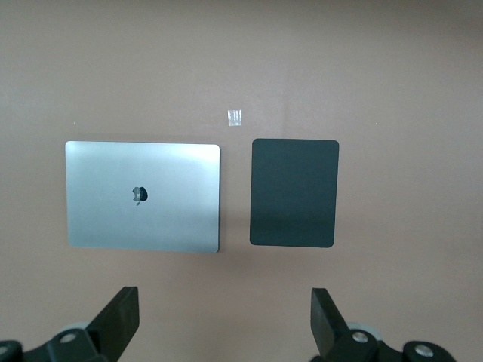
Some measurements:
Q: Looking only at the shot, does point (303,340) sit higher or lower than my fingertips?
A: lower
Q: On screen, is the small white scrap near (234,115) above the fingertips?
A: yes
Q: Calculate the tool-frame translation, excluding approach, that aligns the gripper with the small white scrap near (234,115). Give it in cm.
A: left 0.8 / up 15.8
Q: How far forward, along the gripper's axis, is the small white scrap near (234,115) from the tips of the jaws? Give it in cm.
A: 40.0
